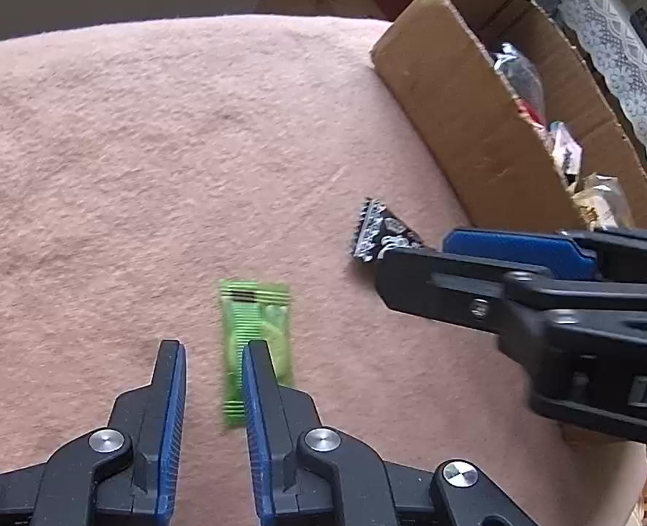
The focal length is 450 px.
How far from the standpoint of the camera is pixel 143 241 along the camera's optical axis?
13.6 cm

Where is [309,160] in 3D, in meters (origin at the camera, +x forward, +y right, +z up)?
(0.184, -0.005, 0.042)

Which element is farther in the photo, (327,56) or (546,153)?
(327,56)

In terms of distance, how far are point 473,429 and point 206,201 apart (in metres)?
0.154

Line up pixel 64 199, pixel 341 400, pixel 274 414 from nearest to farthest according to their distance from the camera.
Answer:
pixel 274 414 → pixel 64 199 → pixel 341 400

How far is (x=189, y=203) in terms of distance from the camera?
150 millimetres

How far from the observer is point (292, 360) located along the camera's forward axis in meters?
0.152

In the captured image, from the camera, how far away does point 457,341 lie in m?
0.198

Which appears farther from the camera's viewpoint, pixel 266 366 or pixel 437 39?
pixel 437 39

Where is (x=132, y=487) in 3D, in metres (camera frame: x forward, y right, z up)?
(0.068, -0.031, -0.041)

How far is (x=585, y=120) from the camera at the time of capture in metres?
0.291

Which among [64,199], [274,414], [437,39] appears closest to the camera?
[274,414]

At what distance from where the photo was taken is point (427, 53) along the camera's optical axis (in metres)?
0.199

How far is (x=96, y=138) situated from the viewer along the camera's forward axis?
0.452ft

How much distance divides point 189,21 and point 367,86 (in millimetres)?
95

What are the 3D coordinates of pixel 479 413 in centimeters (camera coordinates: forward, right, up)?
(19.5, 7.6, -6.9)

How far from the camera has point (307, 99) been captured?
196mm

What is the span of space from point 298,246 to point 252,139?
0.153 feet

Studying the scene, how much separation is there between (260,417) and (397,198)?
0.451 ft

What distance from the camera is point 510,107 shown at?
6.91 inches

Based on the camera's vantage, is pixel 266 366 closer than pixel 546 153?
Yes

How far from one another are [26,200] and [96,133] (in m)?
0.036

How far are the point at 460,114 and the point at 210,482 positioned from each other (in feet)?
0.607
